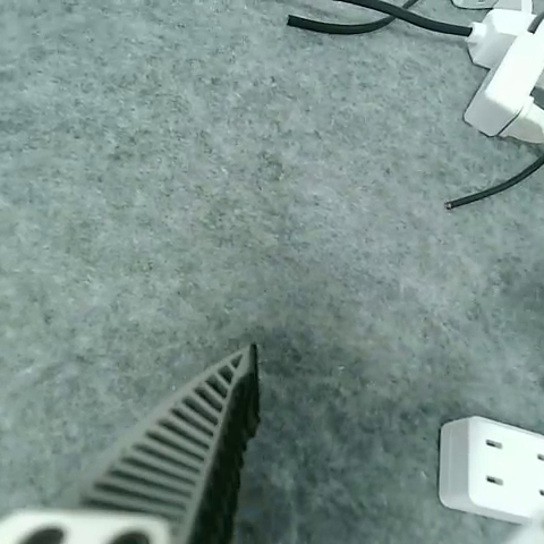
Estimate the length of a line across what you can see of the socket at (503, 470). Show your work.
Real span ≈ 3.2 cm
Endpoints: (492, 517), (515, 426)
Span in the image = √((515 - 492)² + (517 - 426)²) = 94 px
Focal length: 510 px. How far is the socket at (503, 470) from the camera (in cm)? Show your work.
Distance from the camera = focal length · real span / span in the image = 510 · 3.2 / 94 = 17.4 cm
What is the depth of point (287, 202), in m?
0.214
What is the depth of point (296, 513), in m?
0.162
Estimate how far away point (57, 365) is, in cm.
15.6
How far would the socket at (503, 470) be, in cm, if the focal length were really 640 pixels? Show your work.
Distance from the camera = focal length · real span / span in the image = 640 · 3.2 / 94 = 21.8 cm
